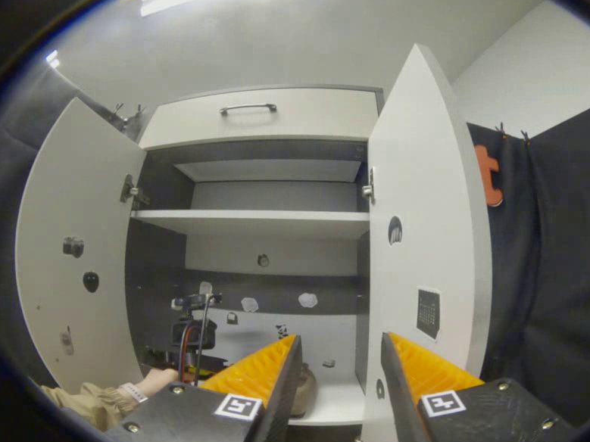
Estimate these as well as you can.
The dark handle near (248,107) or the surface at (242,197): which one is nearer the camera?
The dark handle near (248,107).
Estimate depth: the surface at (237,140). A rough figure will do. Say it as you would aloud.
Forty-two centimetres.
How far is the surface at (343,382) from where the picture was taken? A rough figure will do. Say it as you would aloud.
Forty-nine centimetres.
